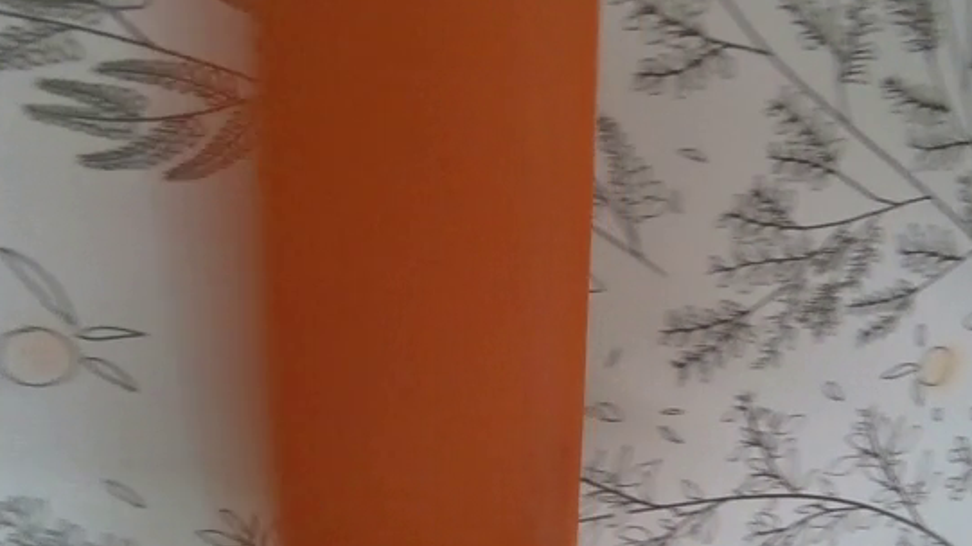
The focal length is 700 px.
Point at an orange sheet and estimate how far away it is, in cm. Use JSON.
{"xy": [432, 24], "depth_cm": 9.2}
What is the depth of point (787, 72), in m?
0.117
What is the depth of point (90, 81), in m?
0.082
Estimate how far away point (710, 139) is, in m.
0.115
